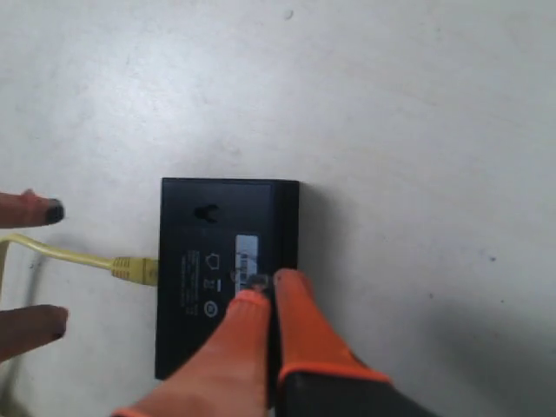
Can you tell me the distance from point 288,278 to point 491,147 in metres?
0.084

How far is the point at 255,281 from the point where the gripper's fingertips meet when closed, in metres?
0.015

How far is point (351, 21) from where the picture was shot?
16.6cm

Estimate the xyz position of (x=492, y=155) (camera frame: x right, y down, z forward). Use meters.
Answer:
(0.072, -0.011, 0.144)

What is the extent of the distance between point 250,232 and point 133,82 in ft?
0.389

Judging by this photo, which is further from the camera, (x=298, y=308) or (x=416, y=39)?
(x=416, y=39)

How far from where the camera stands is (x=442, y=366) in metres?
0.151

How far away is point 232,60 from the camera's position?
19.0 cm

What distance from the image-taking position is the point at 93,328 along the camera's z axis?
22.5 cm

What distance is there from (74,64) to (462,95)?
197 mm

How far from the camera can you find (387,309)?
16.1 cm

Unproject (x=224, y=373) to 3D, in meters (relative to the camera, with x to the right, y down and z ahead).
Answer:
(-0.008, 0.030, 0.070)

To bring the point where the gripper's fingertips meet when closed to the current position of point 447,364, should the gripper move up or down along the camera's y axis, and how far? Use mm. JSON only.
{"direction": "down", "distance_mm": 28}

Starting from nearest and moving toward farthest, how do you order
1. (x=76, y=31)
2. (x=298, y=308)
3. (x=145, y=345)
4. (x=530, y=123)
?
(x=298, y=308) < (x=530, y=123) < (x=145, y=345) < (x=76, y=31)

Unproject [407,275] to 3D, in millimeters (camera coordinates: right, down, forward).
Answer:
(48, 31, 157)

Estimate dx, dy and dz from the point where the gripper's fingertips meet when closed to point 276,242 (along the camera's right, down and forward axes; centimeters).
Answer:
(0.1, -1.5, 1.9)

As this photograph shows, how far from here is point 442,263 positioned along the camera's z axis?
0.151 meters

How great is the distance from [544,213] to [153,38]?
0.182 meters

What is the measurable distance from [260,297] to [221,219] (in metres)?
0.050

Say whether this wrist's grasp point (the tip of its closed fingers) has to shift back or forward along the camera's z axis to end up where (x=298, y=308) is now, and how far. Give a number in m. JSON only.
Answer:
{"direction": "back", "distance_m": 0.025}

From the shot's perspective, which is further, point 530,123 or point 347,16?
point 347,16

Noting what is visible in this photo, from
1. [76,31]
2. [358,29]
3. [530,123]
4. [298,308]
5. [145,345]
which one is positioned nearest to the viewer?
[298,308]

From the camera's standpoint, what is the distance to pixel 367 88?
16.2 cm

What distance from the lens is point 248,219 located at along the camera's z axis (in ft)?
0.463

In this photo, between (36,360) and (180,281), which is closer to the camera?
(180,281)

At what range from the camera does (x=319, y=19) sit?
17.2cm

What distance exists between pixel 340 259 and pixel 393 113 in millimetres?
59
